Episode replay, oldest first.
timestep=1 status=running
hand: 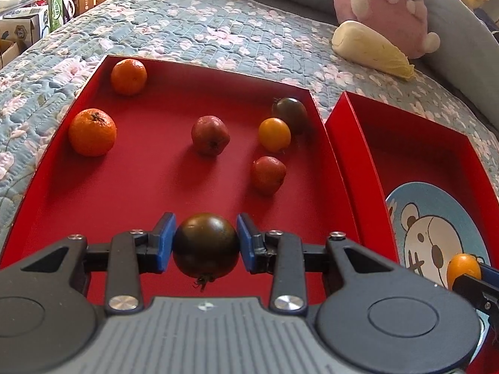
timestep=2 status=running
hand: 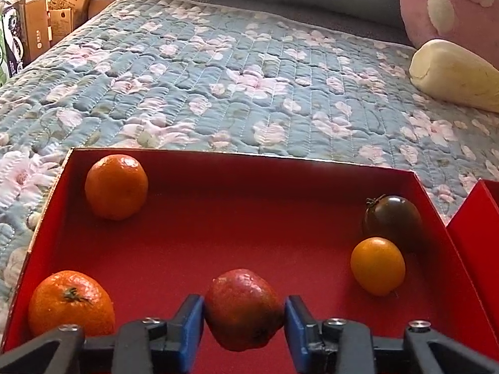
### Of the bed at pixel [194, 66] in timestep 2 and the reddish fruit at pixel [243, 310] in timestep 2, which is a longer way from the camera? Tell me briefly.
The bed, it's more distant.

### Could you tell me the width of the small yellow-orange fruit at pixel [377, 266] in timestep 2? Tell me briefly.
It measures about 0.031 m.

